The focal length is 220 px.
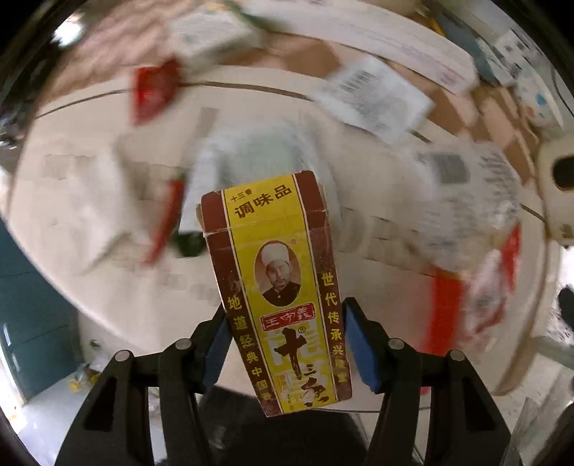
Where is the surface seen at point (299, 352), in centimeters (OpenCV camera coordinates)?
(0.6, 5.3, 9.3)

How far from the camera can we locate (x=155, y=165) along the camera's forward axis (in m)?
0.148

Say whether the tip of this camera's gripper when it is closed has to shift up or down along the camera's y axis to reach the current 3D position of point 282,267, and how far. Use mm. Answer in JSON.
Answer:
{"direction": "up", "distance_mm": 23}

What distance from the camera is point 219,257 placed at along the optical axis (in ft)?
0.291

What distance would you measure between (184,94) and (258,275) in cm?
18.3

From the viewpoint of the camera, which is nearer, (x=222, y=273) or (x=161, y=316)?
(x=222, y=273)

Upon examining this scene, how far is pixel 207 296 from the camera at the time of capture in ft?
0.476

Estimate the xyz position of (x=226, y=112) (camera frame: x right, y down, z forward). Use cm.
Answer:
(-4.9, -10.5, 14.9)

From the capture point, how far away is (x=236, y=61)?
0.150 meters

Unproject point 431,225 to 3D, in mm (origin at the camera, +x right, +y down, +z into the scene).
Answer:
(122, -13, 152)

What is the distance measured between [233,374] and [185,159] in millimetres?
173

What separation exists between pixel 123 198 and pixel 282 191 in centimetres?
15.4

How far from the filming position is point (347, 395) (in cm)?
9.8

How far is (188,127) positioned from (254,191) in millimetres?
114

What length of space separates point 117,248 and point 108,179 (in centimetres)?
7.0

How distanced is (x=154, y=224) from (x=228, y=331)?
0.110 metres

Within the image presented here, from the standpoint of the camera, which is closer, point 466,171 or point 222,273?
point 222,273

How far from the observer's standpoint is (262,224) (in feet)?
0.293

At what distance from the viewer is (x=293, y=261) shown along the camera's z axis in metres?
0.091

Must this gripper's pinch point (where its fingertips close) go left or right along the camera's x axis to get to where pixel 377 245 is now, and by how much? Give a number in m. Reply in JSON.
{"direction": "right", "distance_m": 0.069}

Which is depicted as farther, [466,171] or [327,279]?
[466,171]

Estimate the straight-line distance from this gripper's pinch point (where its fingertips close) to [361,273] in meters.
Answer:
0.060

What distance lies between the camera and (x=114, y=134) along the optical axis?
0.151 meters

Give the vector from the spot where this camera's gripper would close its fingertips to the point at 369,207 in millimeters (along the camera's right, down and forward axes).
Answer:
(62, -60, 22)

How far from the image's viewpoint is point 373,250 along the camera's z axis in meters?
0.152
